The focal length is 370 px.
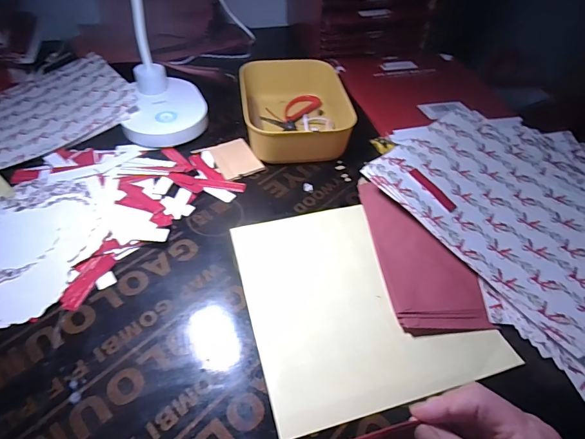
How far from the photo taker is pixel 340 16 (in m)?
0.62

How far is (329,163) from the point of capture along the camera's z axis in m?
0.50

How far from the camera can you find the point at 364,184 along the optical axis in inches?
17.98

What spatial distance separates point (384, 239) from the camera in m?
0.40

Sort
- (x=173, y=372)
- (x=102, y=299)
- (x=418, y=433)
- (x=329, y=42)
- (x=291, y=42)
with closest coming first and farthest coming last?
(x=418, y=433) < (x=173, y=372) < (x=102, y=299) < (x=329, y=42) < (x=291, y=42)

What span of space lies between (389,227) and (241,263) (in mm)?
163

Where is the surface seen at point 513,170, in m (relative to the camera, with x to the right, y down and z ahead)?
(0.250, -0.055, 0.422)

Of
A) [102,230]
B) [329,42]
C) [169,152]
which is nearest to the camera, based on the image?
[102,230]

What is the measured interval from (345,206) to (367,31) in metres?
0.38

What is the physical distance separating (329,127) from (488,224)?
25.0 cm

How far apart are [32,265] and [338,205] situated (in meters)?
0.32

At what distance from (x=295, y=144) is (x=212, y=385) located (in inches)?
11.21

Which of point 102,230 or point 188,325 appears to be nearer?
point 188,325

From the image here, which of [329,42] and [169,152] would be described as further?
[329,42]

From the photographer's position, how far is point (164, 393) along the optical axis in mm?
294

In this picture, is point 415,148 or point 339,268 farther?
point 415,148

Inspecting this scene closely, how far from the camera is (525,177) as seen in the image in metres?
0.42

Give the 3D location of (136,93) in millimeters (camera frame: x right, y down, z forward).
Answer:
(-226, -182, 539)

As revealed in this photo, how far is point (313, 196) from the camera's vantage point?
1.484 ft

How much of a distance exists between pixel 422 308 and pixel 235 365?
176 mm

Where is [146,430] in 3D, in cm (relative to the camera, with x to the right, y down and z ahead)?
(-10.8, 15.5, 27.5)

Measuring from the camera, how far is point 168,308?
34.4 cm

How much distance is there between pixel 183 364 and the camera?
0.31 m
